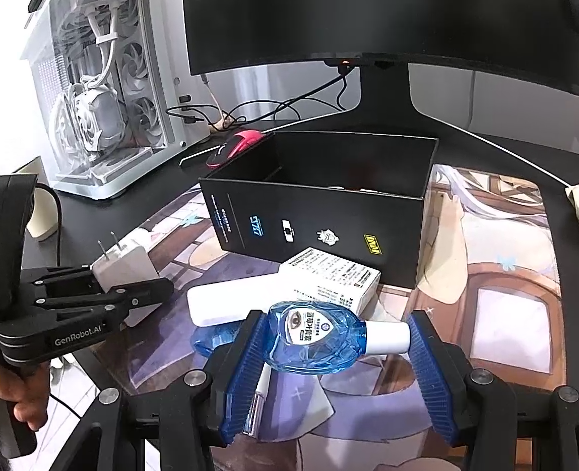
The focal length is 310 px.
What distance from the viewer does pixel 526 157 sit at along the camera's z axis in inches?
13.83

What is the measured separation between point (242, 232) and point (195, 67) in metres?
0.401

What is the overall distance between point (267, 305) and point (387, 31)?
0.336 metres

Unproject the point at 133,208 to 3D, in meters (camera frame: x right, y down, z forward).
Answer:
(-0.231, -0.040, 0.414)

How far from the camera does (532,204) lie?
25.5cm

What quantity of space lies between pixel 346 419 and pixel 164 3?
2.144ft

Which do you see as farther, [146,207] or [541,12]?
[146,207]

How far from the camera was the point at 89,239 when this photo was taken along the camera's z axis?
369 millimetres

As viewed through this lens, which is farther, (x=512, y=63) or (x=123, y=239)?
(x=123, y=239)

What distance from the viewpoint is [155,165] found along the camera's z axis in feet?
1.719

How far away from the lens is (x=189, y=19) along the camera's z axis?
43.1 cm

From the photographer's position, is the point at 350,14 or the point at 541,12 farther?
the point at 350,14

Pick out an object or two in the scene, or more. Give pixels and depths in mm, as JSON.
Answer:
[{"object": "small white carton", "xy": [331, 279], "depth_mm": 182}, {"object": "flat white case", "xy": [228, 302], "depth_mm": 189}, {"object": "black box", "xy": [324, 214], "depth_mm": 202}]

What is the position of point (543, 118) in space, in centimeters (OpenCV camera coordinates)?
(43.7, -21.4, 37.9)

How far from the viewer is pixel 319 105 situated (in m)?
0.600

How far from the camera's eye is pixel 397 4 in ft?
0.899

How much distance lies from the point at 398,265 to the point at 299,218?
0.245 feet

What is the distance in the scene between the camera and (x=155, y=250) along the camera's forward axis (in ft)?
1.002
